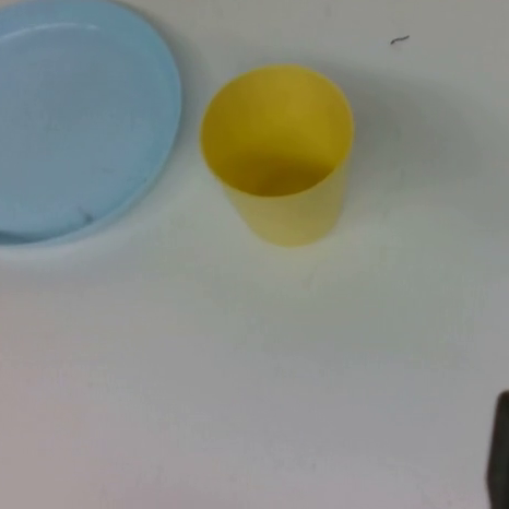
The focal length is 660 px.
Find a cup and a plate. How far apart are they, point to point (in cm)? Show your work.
Cup: pixel (275, 137), depth ≈ 38.4 cm
Plate: pixel (64, 83), depth ≈ 44.7 cm
Difference in the image plane ≈ 15.0 cm
Depth difference = 44.7 − 38.4 = 6.3 cm
Straight-line distance = √(difference in the image plane² + depth difference²) = √(15.0² + 6.3²) = 16.3 cm
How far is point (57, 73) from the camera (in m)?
0.45
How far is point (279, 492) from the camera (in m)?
0.34
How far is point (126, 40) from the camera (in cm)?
45.3
